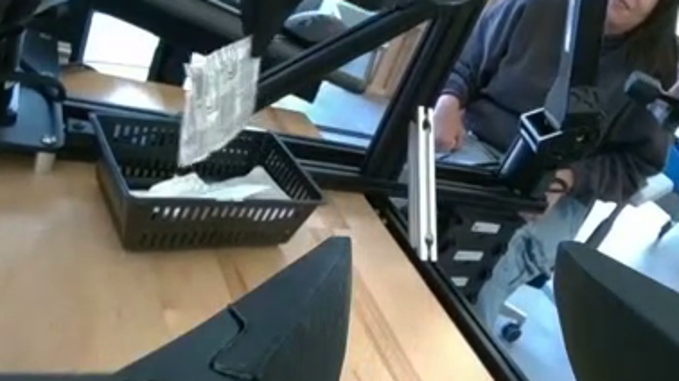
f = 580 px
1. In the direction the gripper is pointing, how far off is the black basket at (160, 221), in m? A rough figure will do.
approximately 0.26 meters
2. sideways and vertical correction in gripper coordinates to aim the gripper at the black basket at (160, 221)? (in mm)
left 174 millimeters / down 119 millimeters
